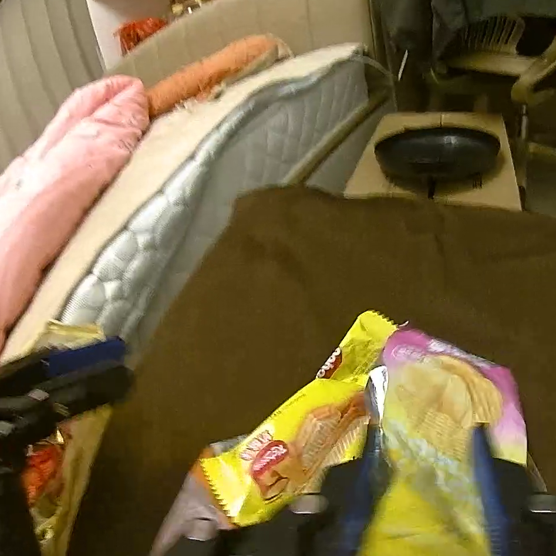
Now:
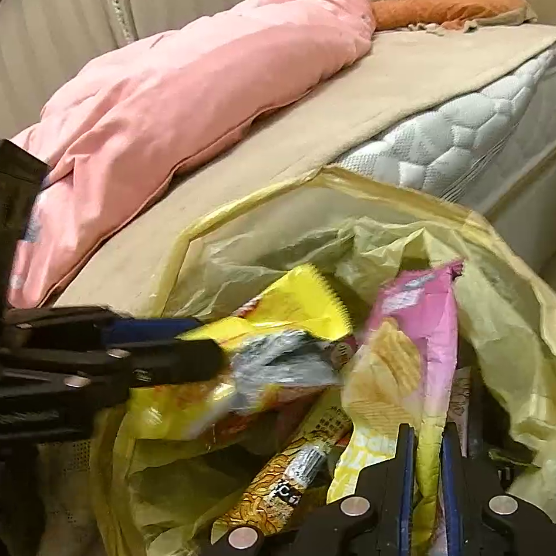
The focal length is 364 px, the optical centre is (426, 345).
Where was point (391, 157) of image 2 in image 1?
[98, 284]
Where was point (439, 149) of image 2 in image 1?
[127, 261]
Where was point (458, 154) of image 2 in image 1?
[144, 258]
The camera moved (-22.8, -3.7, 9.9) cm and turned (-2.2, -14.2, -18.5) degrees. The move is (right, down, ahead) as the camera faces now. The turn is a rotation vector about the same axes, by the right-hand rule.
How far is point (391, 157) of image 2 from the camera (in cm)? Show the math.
In image 1: (98, 284)
Lens distortion: too large to triangulate
Depth ≈ 26.0 cm
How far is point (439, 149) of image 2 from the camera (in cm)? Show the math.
In image 1: (127, 261)
Lens distortion: too large to triangulate
Depth ≈ 28.1 cm
